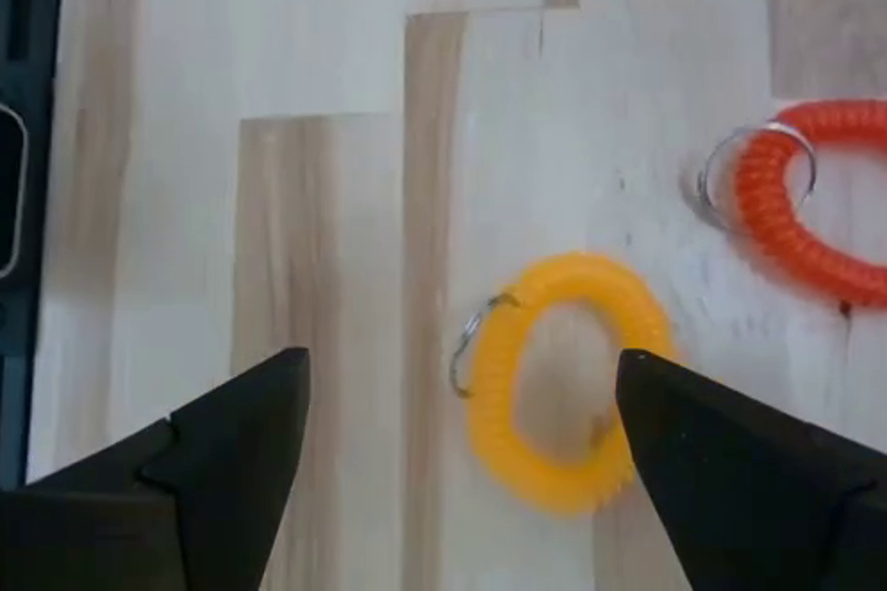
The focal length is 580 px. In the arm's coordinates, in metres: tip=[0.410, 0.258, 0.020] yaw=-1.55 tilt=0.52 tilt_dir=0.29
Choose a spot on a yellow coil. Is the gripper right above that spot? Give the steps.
Yellow coil: at (570, 486)
Spot straight below the gripper: (470, 367)
Gap right in the image ≈ 0.021 m
Gap up in the image ≈ -0.026 m
Image right, in the arm's axes = (cos(yaw), sin(yaw)) = (cos(-1.55), sin(-1.55)) = (0.021, -1.000)
Image up, in the arm's axes = (-sin(yaw), cos(yaw)) = (1.000, 0.021)
Move = gap right · image right + gap up · image up = 0.021 · (0.021, -1.000) + (-0.026) · (1.000, 0.021) = (-0.026, -0.022) m
New position = tip + move = (0.410, 0.258) + (-0.026, -0.022) = (0.384, 0.236) m
Length of the move = √((-0.026)² + (-0.022)²) = 0.034 m
Lined up (within 0.02 m)? 0.034 ≥ 0.02, so no
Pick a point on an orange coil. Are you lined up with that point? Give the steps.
Orange coil: at (878, 124)
Spot straight below the gripper: (470, 367)
Gap right in the image ≈ 0.090 m
Gap up in the image ≈ 0.053 m
Image right, in the arm's axes = (cos(yaw), sin(yaw)) = (cos(-1.55), sin(-1.55)) = (0.021, -1.000)
Image up, in the arm's axes = (-sin(yaw), cos(yaw)) = (1.000, 0.021)
Move = gap right · image right + gap up · image up = 0.090 · (0.021, -1.000) + 0.053 · (1.000, 0.021) = (0.055, -0.089) m
New position = tip + move = (0.410, 0.258) + (0.055, -0.089) = (0.465, 0.169) m
Length of the move = √(0.055² + (-0.089)²) = 0.105 m
Lined up (within 0.02 m)? 0.105 ≥ 0.02, so no
